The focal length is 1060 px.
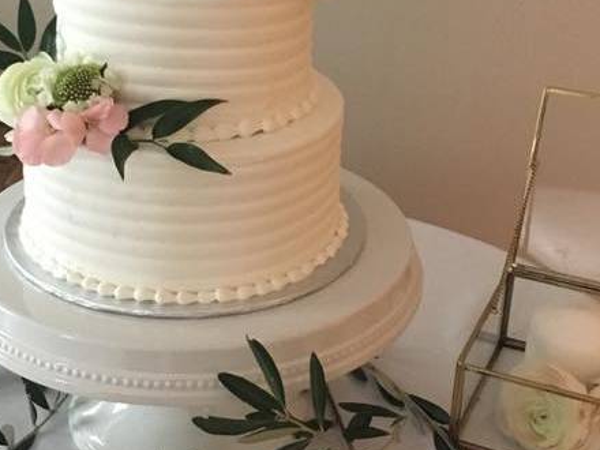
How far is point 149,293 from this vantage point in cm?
87

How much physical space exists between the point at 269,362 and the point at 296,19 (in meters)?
0.28

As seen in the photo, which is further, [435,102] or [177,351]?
[435,102]

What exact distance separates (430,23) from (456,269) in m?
0.38

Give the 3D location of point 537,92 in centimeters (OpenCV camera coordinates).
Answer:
(34, -19, 153)

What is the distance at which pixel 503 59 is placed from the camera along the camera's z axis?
1511mm

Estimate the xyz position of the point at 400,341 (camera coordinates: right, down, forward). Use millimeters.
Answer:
(114, 132, 1200)

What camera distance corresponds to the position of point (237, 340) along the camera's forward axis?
0.85m

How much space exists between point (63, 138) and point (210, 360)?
207 mm

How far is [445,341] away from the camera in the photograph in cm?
120

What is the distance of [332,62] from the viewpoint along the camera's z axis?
4.99ft

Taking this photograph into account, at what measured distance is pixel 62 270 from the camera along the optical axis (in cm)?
90

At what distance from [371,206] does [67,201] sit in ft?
1.08

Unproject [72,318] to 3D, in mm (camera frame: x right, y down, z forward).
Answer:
(-184, 76, 853)

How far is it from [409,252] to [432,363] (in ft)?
0.71

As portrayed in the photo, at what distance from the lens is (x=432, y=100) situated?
1.55 metres

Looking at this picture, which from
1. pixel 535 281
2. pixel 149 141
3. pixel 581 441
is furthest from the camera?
pixel 535 281

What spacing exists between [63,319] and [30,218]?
130 millimetres

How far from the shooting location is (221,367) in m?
0.84

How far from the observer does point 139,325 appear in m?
0.85

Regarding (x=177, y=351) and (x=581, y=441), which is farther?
(x=581, y=441)

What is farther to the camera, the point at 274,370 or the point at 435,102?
the point at 435,102

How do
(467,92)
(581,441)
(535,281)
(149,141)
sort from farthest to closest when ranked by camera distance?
1. (467,92)
2. (535,281)
3. (581,441)
4. (149,141)
